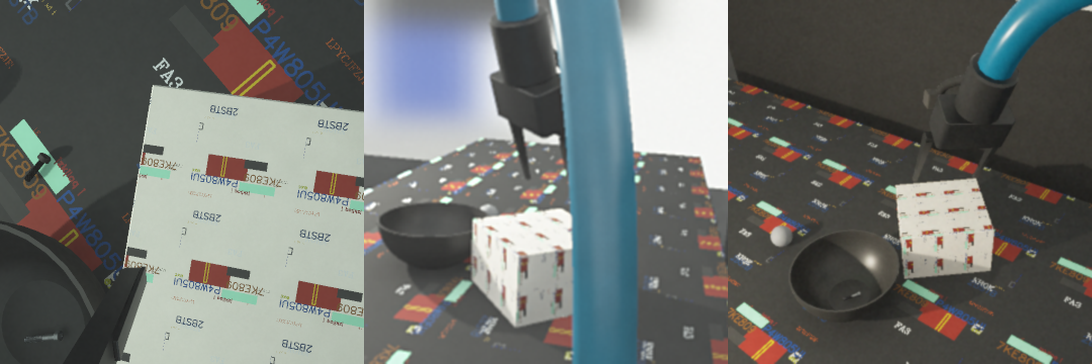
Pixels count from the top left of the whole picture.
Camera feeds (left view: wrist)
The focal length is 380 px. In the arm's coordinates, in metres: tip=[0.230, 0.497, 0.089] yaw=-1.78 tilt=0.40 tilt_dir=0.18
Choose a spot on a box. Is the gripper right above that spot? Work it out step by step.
Box: at (295, 232)
Going straight down, the gripper lands at: (299, 247)
Offset right in the picture ≈ -0.001 m
Offset up in the picture ≈ 0.007 m
Picture right, in the arm's axes = (cos(yaw), sin(yaw)) = (cos(-1.78), sin(-1.78)) = (-0.208, -0.978)
Picture up, in the arm's axes = (-sin(yaw), cos(yaw)) = (0.978, -0.208)
Move = offset right × picture right + offset up × picture up = -0.001 × (-0.208, -0.978) + 0.007 × (0.978, -0.208) = (0.007, 0.000) m
Goal = tip + move = (0.230, 0.497) + (0.007, 0.000) = (0.237, 0.497) m
Distance to move = √(0.007² + 0.000²) = 0.007 m
Lined up (within 0.02 m)? 0.007 < 0.02, so yes
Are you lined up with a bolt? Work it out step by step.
Bolt: at (38, 166)
Going straight down, the gripper lands at: (299, 247)
Offset right in the picture ≈ -0.198 m
Offset up in the picture ≈ 0.045 m
Picture right, in the arm's axes = (cos(yaw), sin(yaw)) = (cos(-1.78), sin(-1.78)) = (-0.208, -0.978)
Picture up, in the arm's axes = (-sin(yaw), cos(yaw)) = (0.978, -0.208)
Move = offset right × picture right + offset up × picture up = -0.198 × (-0.208, -0.978) + 0.045 × (0.978, -0.208) = (0.085, 0.184) m
Goal = tip + move = (0.230, 0.497) + (0.085, 0.184) = (0.315, 0.681) m
Distance to move = √(0.085² + 0.184²) = 0.203 m
Lined up (within 0.02 m)? 0.203 ≥ 0.02, so no
